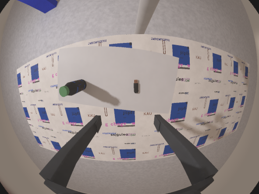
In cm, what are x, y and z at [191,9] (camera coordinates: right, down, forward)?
(98.1, -138.4, 82.2)

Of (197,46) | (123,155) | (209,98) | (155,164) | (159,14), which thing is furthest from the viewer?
(155,164)

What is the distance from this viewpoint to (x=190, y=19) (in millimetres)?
886

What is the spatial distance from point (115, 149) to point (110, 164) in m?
1.611

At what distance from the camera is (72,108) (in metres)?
0.370

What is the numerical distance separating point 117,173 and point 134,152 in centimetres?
192.0

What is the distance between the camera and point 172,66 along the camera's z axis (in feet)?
1.070

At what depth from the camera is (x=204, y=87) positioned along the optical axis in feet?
1.143

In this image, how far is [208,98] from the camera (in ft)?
1.193

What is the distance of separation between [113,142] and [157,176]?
236.7 centimetres

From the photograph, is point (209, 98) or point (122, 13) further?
point (122, 13)

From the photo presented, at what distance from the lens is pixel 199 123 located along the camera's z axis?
15.78 inches

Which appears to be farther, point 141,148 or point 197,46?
point 141,148

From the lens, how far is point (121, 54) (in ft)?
1.034

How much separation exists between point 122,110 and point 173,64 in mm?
268

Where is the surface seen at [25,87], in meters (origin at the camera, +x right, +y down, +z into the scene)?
(-0.625, -0.063, 0.334)

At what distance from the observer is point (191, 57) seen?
314 mm
